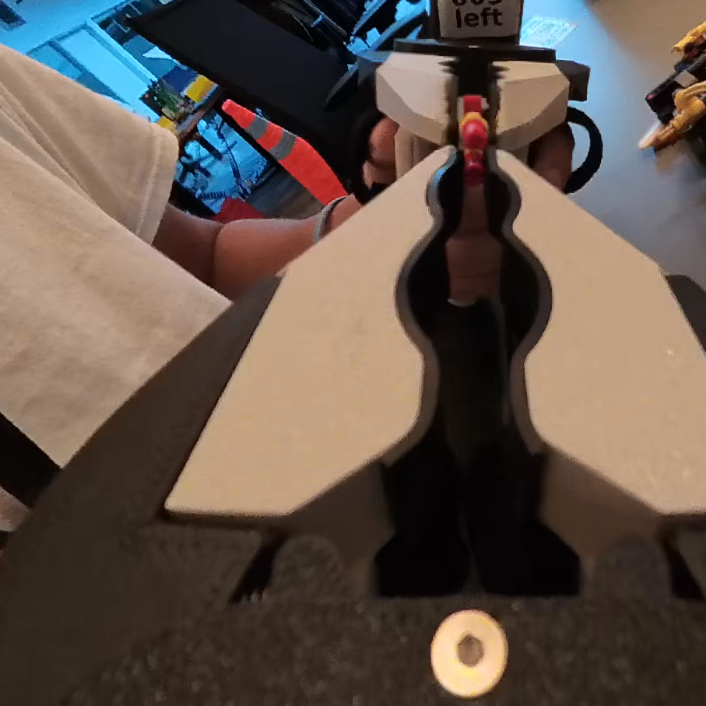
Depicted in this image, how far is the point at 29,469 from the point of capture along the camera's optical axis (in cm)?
27.8

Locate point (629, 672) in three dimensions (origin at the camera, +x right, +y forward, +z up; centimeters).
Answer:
(2.2, 5.1, -2.4)

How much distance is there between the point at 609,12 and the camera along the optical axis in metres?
0.460

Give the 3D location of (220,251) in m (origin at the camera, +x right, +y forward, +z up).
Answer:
(-0.089, 0.474, 0.079)

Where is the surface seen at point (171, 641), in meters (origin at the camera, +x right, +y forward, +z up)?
(-0.013, 0.060, -0.022)

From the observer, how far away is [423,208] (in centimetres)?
10.7

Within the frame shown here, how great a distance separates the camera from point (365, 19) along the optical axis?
54.96 inches

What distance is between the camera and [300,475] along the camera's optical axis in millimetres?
74

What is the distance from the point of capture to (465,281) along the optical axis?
266 millimetres

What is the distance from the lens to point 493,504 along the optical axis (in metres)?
0.247

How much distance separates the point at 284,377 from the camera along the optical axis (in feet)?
0.277

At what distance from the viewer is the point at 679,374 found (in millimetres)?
74
